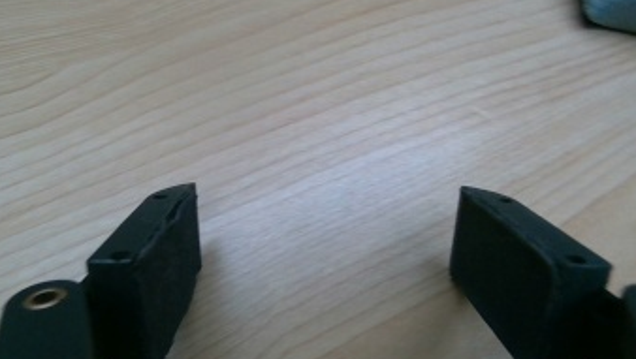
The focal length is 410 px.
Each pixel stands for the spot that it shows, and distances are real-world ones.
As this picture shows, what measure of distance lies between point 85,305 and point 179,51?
0.11m

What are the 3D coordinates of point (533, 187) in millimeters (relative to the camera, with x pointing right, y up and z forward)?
(63, -2, 125)

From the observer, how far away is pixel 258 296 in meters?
0.10

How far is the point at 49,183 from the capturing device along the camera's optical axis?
11.2cm

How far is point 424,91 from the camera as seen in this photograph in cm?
14.2

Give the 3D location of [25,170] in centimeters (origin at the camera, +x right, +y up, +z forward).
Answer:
(-8.6, 0.3, 11.4)

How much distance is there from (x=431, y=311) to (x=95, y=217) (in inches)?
3.65

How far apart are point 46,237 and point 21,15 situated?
0.323ft

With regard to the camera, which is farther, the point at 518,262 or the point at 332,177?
the point at 332,177

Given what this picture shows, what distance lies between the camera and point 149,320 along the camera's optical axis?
64mm

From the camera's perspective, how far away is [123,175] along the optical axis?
0.380 ft

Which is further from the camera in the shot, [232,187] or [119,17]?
[119,17]

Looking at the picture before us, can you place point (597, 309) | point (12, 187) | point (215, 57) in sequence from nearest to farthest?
point (597, 309) → point (12, 187) → point (215, 57)

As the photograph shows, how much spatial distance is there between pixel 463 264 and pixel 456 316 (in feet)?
0.06

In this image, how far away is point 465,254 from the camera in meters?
0.09

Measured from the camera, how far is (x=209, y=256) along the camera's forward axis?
0.10 metres

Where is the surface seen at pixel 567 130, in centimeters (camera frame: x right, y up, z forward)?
(8.0, 1.6, 13.7)

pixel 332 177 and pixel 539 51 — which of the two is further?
pixel 539 51

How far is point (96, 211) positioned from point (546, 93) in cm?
14.9

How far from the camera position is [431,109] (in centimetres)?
13.8

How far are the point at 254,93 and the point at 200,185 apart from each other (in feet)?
0.13

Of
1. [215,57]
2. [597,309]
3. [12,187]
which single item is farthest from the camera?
[215,57]

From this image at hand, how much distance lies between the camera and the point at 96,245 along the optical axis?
10.4 centimetres
